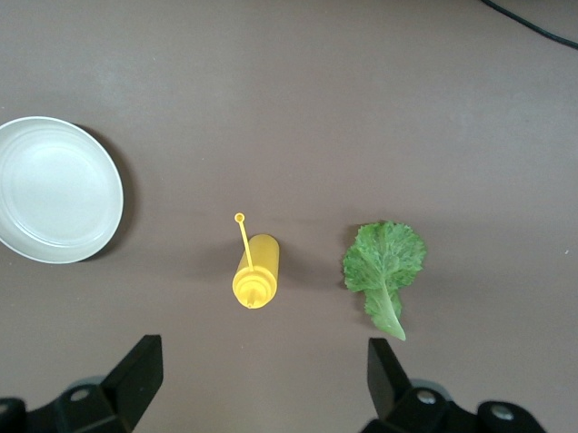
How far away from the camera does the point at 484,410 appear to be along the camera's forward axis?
0.10m

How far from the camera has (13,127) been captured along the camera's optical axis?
1.490ft

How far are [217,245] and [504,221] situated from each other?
0.42 m

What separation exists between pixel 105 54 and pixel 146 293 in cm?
33.7

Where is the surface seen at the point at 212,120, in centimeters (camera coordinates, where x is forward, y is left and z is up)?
(47.5, 10.4, 13.0)

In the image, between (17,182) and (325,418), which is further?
(325,418)

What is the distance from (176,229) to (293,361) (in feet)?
0.90

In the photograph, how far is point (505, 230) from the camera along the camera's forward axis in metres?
0.51

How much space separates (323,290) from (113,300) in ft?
1.04

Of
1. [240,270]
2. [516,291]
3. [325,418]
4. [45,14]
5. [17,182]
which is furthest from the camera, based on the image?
[325,418]

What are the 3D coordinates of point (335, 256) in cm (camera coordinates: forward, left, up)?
(51.7, -6.9, -5.9)

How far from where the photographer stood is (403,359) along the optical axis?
0.55 m

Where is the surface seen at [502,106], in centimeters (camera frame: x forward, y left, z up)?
(47.2, -29.0, 15.0)

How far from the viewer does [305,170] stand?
49.0 centimetres

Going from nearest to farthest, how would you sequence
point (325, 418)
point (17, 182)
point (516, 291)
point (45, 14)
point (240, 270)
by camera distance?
point (240, 270) → point (45, 14) → point (17, 182) → point (516, 291) → point (325, 418)

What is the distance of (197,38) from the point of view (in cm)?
45.4

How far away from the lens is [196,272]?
1.708ft

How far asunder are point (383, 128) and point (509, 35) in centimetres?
19.9

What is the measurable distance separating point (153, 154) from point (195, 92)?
0.10m

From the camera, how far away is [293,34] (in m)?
0.45

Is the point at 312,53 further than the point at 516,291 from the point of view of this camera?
No

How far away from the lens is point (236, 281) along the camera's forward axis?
375mm

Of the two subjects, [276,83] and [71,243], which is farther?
[71,243]
